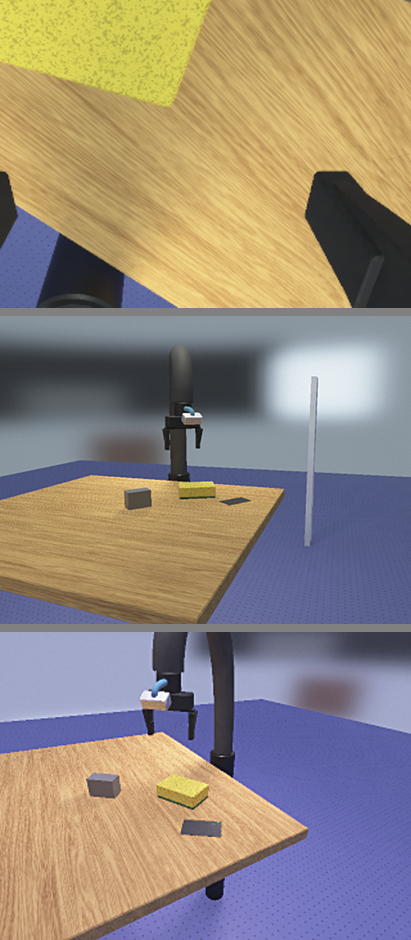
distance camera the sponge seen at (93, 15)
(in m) Around 0.178 m.
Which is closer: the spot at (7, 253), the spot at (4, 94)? The spot at (4, 94).
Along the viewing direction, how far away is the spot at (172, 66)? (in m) Around 0.202 m.
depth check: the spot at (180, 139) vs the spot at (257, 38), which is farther The spot at (180, 139).
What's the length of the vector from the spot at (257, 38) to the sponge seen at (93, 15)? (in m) Around 0.114 m.
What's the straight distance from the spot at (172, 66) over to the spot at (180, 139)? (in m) Around 0.085 m.
